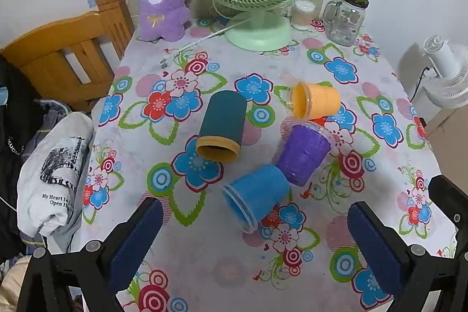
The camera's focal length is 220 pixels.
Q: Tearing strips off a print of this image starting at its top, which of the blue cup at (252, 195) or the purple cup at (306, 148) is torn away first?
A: the purple cup
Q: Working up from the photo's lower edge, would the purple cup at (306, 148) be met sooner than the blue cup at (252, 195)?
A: no
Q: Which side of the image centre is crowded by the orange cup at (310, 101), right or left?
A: right
